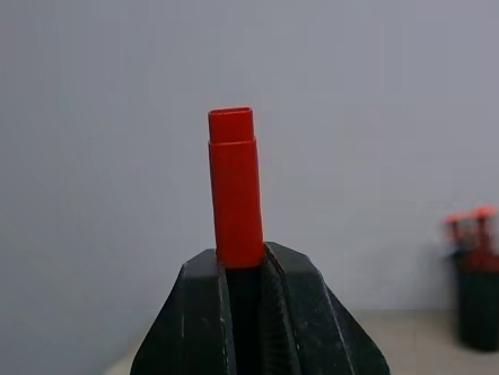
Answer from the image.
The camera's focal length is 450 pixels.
<question>In the real world, how long is the marker in centimetres?</question>
<answer>3 cm</answer>
